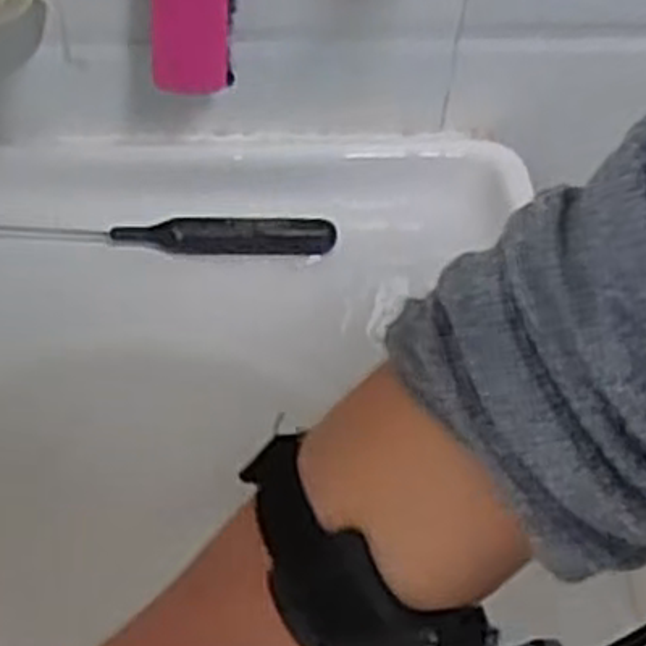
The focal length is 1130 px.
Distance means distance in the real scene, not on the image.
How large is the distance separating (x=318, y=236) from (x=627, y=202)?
0.359m

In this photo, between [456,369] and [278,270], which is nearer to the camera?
[456,369]

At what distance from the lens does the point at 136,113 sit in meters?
0.628

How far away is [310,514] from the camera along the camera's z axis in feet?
1.152

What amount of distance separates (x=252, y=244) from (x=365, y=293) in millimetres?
69

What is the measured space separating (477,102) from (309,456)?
0.362m

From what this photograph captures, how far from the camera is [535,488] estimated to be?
0.313 m

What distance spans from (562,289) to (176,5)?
32.3 centimetres

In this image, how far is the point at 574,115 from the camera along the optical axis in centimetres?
66.9

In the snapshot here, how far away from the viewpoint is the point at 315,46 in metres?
0.609

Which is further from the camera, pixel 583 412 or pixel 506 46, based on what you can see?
pixel 506 46

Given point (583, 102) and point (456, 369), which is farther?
point (583, 102)

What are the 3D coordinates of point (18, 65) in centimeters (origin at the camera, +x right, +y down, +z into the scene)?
(-16.6, -14.0, 59.9)

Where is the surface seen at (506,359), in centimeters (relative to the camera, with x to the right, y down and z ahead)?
(4.8, 0.9, 30.3)

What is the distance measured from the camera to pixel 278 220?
0.631 metres

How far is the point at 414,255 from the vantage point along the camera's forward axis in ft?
2.086

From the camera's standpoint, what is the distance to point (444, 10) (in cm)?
60.2

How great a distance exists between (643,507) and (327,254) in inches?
13.69

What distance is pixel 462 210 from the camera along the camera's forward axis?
0.642 meters

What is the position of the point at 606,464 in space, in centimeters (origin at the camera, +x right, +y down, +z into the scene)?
(7.4, 3.6, 30.4)

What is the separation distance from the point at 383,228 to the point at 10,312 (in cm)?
21.3
